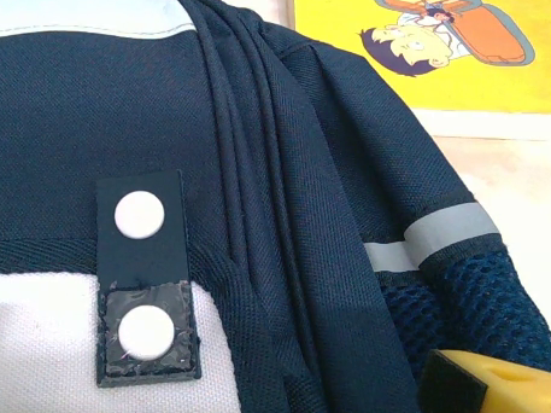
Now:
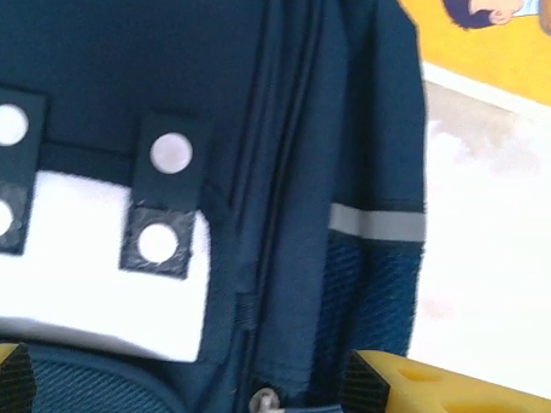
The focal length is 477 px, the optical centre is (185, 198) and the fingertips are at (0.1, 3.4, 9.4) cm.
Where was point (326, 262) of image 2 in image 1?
[389, 317]
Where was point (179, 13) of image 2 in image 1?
[119, 90]
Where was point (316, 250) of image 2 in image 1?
[368, 293]
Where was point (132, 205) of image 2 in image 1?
[101, 293]
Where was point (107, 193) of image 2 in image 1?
[65, 286]
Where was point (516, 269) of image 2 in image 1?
out of view
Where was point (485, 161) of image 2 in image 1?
[511, 186]
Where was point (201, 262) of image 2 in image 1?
[216, 346]
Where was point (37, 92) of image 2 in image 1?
out of view
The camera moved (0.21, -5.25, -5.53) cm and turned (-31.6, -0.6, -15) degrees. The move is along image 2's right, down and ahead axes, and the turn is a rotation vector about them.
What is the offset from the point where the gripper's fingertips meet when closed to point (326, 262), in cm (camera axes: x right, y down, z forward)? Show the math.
Match in image 1: (389, 317)
Lens distortion: small
With the camera's turn undone = (389, 317) rotated by (31.6, 0.6, 15) degrees = (390, 101)
Disparity in y = 101 − 262 = -161 px
Pixels from centre = 101 − 198 = -97 px
Depth = (focal length × move down − pixels from centre × move ahead) / disparity = (477 × (-5.25) − (-97) × (-5.53)) / (-161) = (-2504.25 − 536.41) / (-161) = -3040.66 / (-161) = 18.9 cm
Right of the camera = (x − centre x) × depth / focal length = (326 − 185) × 18.9 / 477 = 5.6 cm
Down from the camera = (y − centre y) × depth / focal length = (262 − 198) × 18.9 / 477 = 2.5 cm
Offset = (right, down, depth) − fingertips = (5.6, 2.5, 18.9) − (0.1, 3.4, 9.4) = (5.5, -0.9, 9.5) cm
Would the fingertips close on that exact spot? no
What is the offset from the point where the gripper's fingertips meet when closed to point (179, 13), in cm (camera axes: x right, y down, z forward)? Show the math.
Match in image 1: (119, 90)
Lens distortion: small
With the camera's turn undone = (119, 90) rotated by (31.6, 0.6, 15) degrees = (186, -285)
Disparity in y = -285 − 13 = -298 px
Pixels from centre = -285 − 198 = -483 px
Depth = (focal length × move down − pixels from centre × move ahead) / disparity = (477 × (-5.25) − (-483) × (-5.53)) / (-298) = (-2504.25 − 2670.99) / (-298) = -5175.24 / (-298) = 17.4 cm
Right of the camera = (x − centre x) × depth / focal length = (179 − 185) × 17.4 / 477 = -0.2 cm
Down from the camera = (y − centre y) × depth / focal length = (13 − 198) × 17.4 / 477 = -6.7 cm
Offset = (right, down, depth) − fingertips = (-0.2, -6.7, 17.4) − (0.1, 3.4, 9.4) = (-0.3, -10.1, 8.0) cm
Would the fingertips close on that exact spot? no
